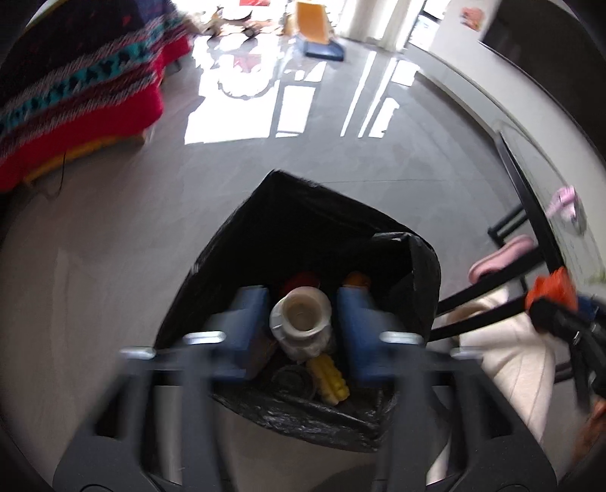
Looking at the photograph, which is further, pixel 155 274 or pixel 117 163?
pixel 117 163

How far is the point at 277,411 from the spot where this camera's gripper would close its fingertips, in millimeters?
207

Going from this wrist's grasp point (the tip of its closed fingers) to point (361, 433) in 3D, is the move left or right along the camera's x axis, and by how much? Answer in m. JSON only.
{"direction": "right", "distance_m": 0.071}

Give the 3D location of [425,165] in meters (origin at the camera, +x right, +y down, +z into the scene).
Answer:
(0.525, -0.333, 0.881)

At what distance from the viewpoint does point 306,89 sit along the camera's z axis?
40.88 inches

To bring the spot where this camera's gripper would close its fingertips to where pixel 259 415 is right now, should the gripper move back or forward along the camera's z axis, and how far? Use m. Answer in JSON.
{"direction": "forward", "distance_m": 0.079}

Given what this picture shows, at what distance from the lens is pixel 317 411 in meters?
0.261

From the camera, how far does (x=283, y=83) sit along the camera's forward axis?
3.427 ft

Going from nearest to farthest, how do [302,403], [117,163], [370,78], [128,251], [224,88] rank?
[302,403], [128,251], [117,163], [224,88], [370,78]

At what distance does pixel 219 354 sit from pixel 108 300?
53.6 cm

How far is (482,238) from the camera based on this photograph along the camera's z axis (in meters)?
0.738

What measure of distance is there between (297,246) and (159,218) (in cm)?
37.4

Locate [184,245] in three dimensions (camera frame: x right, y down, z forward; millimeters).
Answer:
(-281, 8, 499)

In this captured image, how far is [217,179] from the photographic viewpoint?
2.014 feet

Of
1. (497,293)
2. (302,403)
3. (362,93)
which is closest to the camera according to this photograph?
(302,403)

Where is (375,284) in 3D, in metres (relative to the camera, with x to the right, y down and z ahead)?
(0.149, 0.090, 0.474)

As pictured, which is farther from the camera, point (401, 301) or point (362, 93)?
point (362, 93)

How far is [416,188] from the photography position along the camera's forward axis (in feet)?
2.565

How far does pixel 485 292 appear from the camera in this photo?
0.910ft

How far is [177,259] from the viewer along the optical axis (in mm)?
480

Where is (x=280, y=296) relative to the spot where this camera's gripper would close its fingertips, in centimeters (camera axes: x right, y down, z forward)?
(-4.8, 7.4, 32.6)

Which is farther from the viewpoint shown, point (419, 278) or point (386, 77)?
point (386, 77)

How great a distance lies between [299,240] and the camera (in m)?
0.431

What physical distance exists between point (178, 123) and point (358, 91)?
1023mm

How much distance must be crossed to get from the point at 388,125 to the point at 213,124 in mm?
806

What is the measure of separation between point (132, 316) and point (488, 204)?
140.9 centimetres

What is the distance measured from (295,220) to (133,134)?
63.9cm
